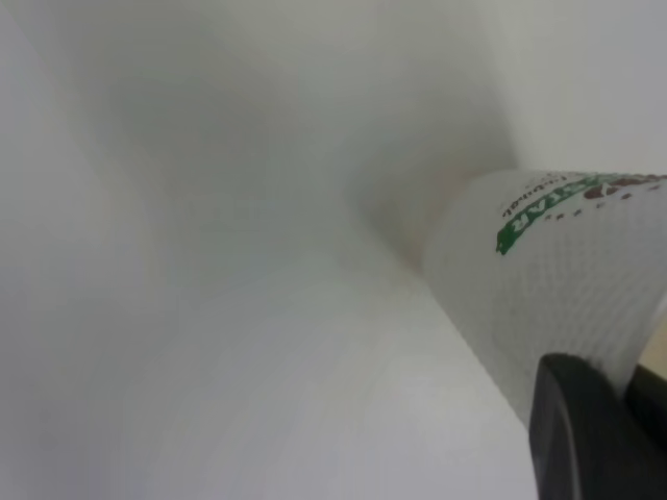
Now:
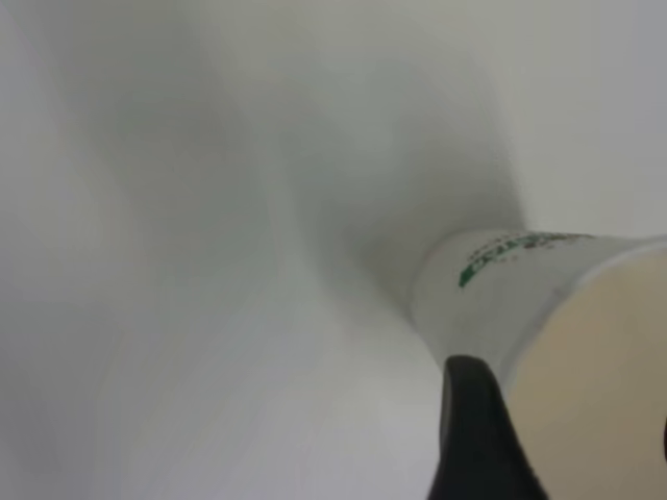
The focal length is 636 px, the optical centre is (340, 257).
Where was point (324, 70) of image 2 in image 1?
[322, 33]
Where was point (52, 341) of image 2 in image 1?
[65, 333]
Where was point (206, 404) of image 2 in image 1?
[226, 389]
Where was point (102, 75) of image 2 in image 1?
[92, 56]
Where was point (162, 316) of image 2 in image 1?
[174, 301]
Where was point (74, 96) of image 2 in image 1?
[66, 79]
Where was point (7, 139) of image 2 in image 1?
[2, 129]
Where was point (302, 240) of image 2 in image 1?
[312, 214]
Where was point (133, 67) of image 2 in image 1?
[124, 44]
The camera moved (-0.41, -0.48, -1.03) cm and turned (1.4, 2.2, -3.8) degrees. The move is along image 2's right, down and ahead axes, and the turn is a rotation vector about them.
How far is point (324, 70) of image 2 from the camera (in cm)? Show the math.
Same point in image 1: (322, 33)
Lens distortion: small
Without the rotation = (322, 33) rotated by (-1.4, -2.2, 3.8) degrees = (312, 49)
Shift in y = 49 − 70 = -21 px
Pixels from centre = 49 − 257 = -208 px
Depth = (focal length × move down − pixels from centre × move ahead) ÷ shift = (636 × (-0.48) − (-208) × (-1.03)) ÷ (-21) = (-305.28 − 214.24) ÷ (-21) = -519.52 ÷ (-21) = 24.7 cm
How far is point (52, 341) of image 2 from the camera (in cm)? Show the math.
Same point in image 1: (65, 333)
Lens distortion: small
Without the rotation = (65, 333) rotated by (-1.4, -2.2, 3.8) degrees = (30, 331)
Shift in x = 30 − 52 = -22 px
Pixels from centre = 30 − 340 = -310 px
Depth = (focal length × move right − pixels from centre × move ahead) ÷ shift = (636 × (-0.41) − (-310) × (-1.03)) ÷ (-22) = (-260.76 − 319.3) ÷ (-22) = -580.06 ÷ (-22) = 26.4 cm
